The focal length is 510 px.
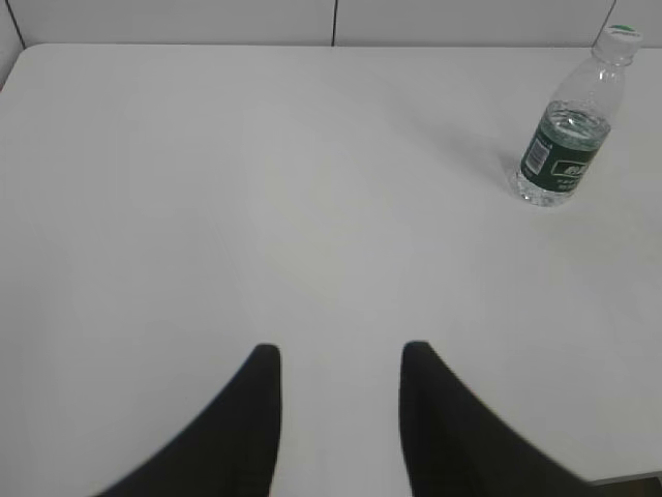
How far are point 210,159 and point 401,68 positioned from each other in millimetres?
286

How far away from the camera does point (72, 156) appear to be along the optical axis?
0.502m

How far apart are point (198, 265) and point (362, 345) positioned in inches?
5.97

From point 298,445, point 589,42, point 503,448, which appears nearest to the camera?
point 503,448

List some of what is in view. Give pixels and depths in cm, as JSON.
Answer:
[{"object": "bottle", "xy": [565, 135], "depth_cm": 45.8}]

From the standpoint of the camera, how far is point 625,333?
407mm

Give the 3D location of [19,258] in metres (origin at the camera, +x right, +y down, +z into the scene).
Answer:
(-0.254, 0.022, 0.418)

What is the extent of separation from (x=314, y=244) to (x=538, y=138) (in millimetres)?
234

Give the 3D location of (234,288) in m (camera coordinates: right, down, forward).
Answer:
(-0.078, 0.046, 0.412)

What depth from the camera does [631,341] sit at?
1.322 feet

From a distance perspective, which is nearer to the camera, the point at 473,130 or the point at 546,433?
the point at 546,433

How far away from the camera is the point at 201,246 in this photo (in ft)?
1.436

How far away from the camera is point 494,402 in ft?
1.186

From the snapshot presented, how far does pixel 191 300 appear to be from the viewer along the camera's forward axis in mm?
401

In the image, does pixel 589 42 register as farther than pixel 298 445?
Yes

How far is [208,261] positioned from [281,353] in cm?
10.7

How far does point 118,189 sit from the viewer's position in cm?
47.7

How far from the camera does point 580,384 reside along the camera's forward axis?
14.76 inches
